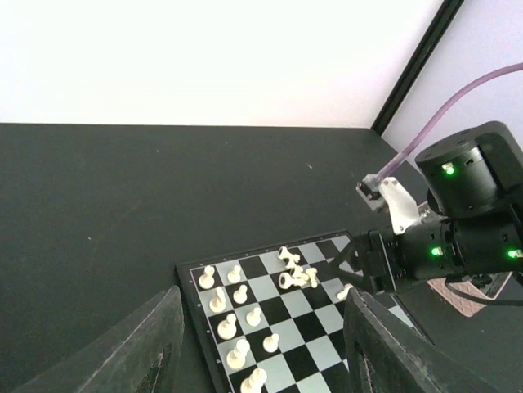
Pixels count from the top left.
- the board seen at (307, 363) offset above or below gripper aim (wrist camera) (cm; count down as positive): 23.5
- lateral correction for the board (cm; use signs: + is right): 4.5
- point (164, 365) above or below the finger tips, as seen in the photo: below
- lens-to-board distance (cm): 34.1
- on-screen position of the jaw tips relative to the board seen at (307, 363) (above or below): above
